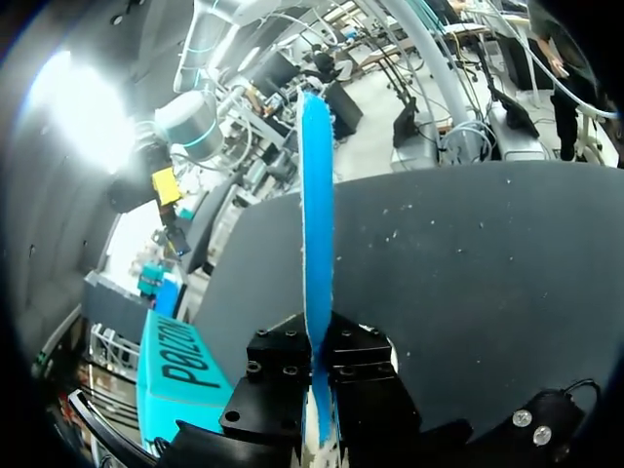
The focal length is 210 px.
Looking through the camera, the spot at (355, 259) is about 0.241 m away.
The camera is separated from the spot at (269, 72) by 1.568 m.
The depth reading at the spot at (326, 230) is 0.069 m.
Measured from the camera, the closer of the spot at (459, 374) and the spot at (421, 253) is the spot at (459, 374).
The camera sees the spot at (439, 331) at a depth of 0.138 m.
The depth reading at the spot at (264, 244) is 0.420 m.
